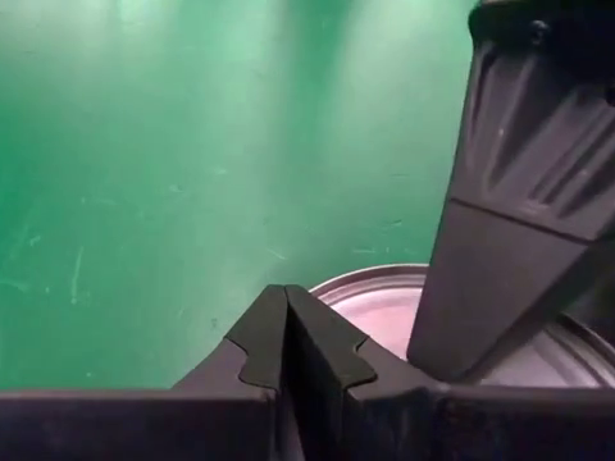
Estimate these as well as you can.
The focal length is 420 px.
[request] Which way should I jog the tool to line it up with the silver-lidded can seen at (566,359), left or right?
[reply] Right, no doubt.
